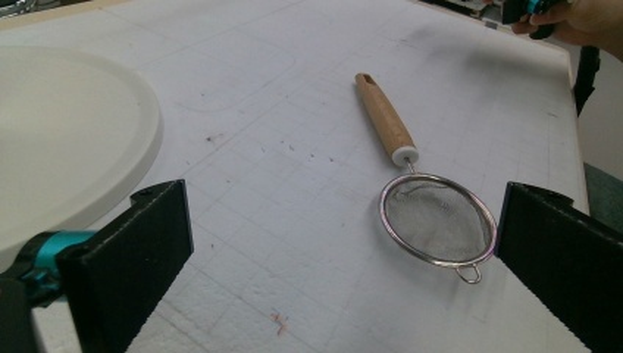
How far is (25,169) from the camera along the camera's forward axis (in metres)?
0.175

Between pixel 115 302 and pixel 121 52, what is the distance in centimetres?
30.5

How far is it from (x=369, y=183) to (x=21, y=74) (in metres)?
0.269

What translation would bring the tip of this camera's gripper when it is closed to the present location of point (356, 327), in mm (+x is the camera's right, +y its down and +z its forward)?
(12, 64, 37)

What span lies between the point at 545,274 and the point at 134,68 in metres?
0.316

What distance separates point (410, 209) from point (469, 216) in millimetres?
41

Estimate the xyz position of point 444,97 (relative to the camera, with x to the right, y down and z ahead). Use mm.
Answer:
(136, -81, 326)

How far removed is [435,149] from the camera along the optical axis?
0.261 meters

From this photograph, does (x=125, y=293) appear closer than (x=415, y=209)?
Yes

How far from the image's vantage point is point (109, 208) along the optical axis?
0.575ft

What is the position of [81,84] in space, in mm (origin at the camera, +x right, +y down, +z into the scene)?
(-174, -69, 238)

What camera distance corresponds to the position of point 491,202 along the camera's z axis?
0.228 metres

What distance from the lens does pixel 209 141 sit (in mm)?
226

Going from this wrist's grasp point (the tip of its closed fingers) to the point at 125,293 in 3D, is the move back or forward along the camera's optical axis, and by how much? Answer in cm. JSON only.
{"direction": "back", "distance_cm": 4.9}

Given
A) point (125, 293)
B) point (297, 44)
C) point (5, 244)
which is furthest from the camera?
point (297, 44)

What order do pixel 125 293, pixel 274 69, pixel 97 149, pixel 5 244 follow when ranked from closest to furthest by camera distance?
pixel 125 293, pixel 5 244, pixel 97 149, pixel 274 69

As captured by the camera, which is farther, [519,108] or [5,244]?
[519,108]

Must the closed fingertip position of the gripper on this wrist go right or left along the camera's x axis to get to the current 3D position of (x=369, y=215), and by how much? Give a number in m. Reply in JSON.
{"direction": "right", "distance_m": 0.027}

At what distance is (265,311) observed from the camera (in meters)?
0.150

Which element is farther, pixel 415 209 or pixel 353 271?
pixel 415 209

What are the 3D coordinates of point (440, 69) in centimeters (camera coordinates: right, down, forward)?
(15.0, -12.5, 37.2)

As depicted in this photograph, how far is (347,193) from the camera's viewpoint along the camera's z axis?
0.211 meters

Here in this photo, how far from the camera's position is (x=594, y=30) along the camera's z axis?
0.339 metres

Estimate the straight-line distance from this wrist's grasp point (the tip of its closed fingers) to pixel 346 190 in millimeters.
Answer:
100

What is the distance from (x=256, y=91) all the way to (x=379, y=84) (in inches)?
5.02

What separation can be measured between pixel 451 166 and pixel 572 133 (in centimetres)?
17.1

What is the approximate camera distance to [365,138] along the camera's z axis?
25.6cm
